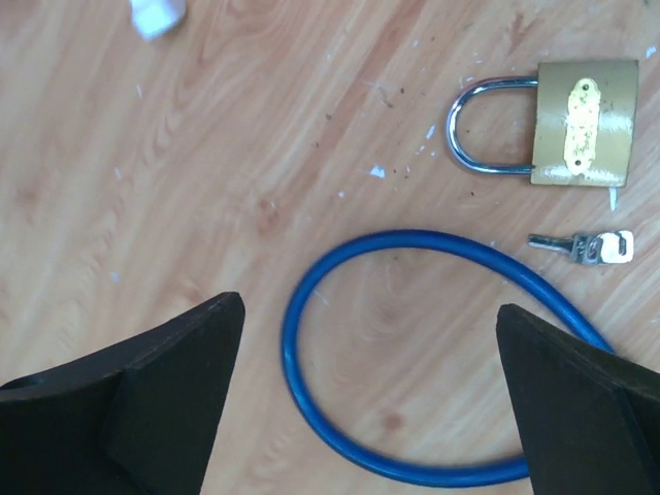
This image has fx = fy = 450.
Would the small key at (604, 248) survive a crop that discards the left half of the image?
Yes.
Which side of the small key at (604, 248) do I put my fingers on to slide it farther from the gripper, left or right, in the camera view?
Left.
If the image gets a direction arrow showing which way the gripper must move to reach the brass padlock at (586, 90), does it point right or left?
Right.
